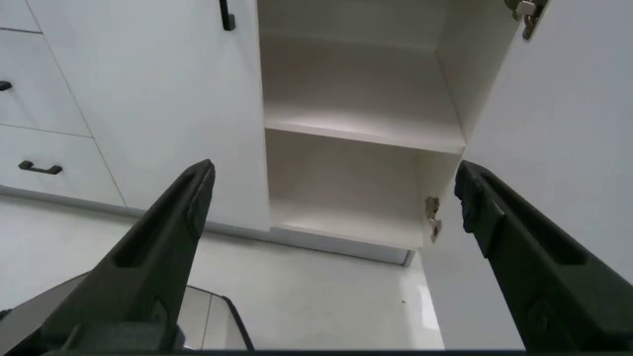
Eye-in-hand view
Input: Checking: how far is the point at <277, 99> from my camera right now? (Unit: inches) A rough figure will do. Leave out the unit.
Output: 26
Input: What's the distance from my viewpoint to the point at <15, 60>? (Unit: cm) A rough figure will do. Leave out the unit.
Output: 61
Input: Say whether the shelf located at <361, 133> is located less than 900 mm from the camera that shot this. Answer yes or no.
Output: Yes.
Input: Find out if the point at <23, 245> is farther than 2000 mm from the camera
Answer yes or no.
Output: No.
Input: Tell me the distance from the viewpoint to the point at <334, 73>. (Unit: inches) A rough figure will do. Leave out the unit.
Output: 30
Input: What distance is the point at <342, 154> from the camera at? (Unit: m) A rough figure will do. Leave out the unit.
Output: 0.93
